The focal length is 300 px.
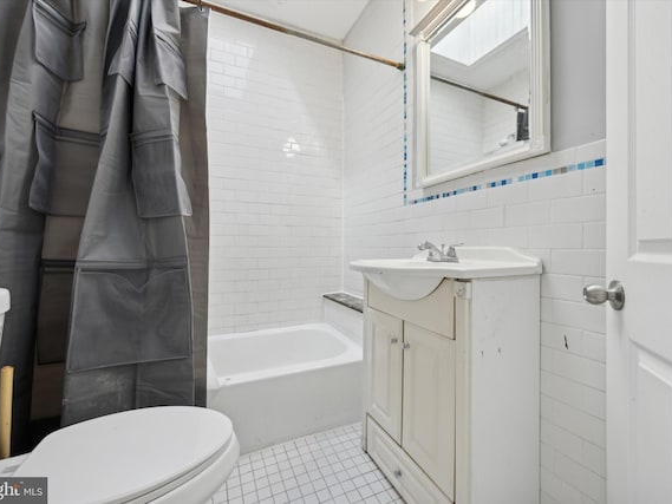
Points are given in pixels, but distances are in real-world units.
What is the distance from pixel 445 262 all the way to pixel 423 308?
238 mm

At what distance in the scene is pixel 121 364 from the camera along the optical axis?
1.04m

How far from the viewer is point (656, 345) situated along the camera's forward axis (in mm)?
493

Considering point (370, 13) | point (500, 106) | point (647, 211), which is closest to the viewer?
point (647, 211)

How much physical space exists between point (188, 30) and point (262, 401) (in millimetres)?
1675

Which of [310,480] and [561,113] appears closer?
[561,113]

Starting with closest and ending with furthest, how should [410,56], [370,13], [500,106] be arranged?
[500,106] → [410,56] → [370,13]

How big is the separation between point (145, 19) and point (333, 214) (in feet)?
5.34

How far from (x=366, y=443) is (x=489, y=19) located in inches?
76.9

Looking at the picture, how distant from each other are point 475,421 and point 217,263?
1828mm

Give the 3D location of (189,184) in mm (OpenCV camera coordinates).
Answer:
(-581, -269, 1209)

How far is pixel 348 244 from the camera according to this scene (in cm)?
242

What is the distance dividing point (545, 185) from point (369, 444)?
131 centimetres

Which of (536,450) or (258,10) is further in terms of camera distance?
(258,10)

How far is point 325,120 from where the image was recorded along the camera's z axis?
8.08 ft

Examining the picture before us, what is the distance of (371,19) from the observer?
2.08 meters

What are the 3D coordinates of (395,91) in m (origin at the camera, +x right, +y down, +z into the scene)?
(0.37, -0.99, 1.84)

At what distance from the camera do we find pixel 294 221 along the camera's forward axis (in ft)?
7.77

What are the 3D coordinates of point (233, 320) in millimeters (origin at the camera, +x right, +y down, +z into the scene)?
(-732, 491, 2168)

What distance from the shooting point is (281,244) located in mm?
2325

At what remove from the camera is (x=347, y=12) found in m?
2.19

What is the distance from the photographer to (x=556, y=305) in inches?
37.2

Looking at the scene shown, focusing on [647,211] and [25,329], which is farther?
[25,329]
